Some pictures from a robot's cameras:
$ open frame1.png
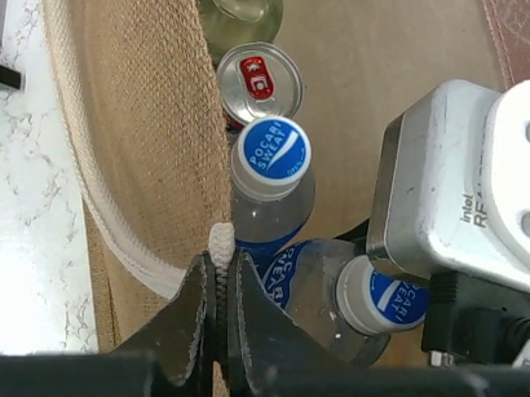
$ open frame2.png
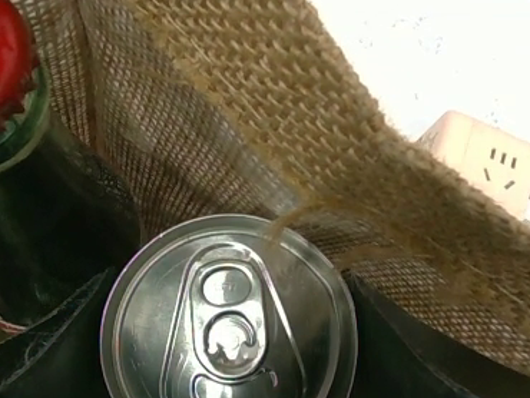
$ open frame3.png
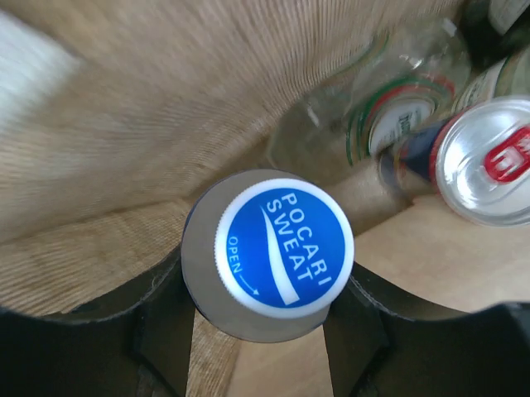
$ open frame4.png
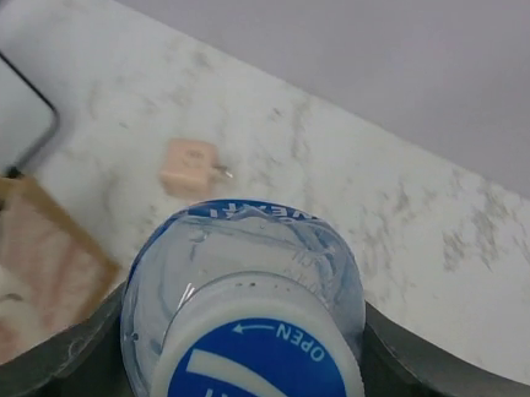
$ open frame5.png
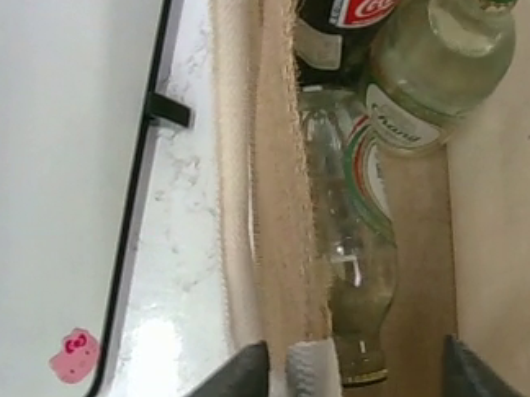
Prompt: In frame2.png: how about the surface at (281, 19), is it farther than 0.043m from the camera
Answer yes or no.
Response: Yes.

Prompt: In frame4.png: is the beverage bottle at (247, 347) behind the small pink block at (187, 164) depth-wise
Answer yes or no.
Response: No.

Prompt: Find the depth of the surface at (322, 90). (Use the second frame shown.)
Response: ~0.09m.

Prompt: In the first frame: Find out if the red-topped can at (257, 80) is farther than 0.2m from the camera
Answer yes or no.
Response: Yes.

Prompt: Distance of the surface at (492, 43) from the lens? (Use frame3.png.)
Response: ~0.19m.

